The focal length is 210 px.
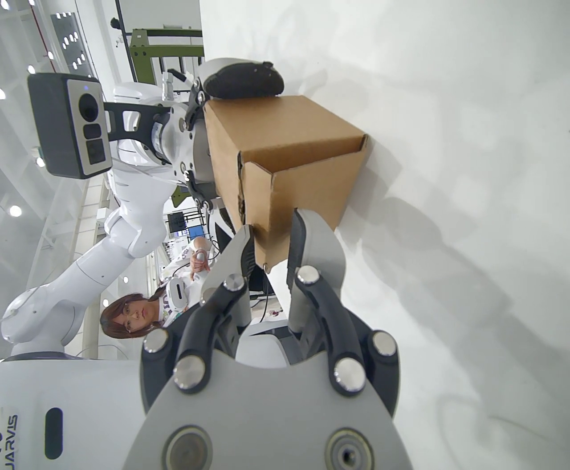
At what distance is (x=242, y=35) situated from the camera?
24.6cm

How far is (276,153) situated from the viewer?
0.359 ft

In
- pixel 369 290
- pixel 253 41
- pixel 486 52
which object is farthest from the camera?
pixel 253 41

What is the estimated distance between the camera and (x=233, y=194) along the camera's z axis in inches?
5.50

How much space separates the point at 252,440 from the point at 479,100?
0.129 metres

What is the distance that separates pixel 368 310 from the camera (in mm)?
171

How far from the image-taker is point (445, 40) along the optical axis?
0.077 meters

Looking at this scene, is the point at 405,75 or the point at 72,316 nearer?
the point at 405,75

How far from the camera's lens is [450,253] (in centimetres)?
10.0

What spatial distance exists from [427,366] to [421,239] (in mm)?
87

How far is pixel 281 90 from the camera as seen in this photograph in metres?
0.157

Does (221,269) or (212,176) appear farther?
(212,176)

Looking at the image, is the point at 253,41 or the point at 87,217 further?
the point at 87,217

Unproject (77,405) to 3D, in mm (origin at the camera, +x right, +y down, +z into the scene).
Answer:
(-323, 290, 294)

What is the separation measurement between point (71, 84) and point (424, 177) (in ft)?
0.684

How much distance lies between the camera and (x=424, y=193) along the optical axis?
10.5 centimetres

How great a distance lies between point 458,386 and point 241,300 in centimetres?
13.7

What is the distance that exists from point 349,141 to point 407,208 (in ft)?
0.167

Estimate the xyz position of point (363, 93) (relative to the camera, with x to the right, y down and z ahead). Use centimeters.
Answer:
(4.9, -7.8, 12.2)

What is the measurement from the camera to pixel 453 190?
0.302 feet

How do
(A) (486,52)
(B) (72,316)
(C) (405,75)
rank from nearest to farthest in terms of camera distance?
(A) (486,52)
(C) (405,75)
(B) (72,316)

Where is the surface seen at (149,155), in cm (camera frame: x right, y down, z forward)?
(-14.8, -7.7, 23.6)

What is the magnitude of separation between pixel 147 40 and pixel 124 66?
5.620 meters
